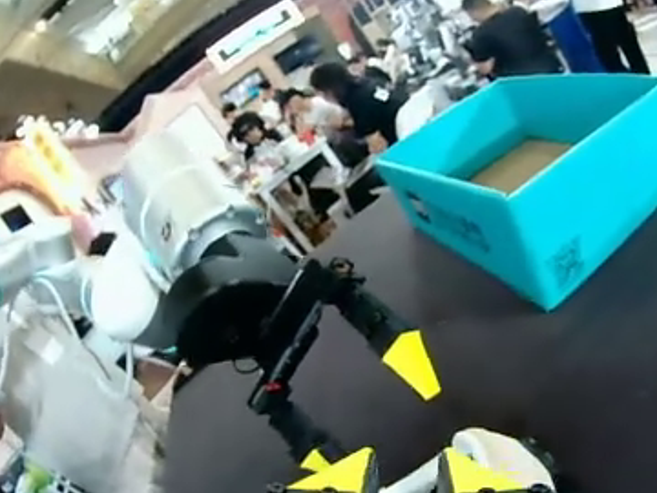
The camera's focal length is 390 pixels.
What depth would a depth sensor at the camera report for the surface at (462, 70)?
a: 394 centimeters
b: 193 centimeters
a
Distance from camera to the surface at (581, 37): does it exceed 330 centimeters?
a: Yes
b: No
b
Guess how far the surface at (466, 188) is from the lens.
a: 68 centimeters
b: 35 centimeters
b
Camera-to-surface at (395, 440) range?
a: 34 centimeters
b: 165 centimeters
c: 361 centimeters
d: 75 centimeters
a
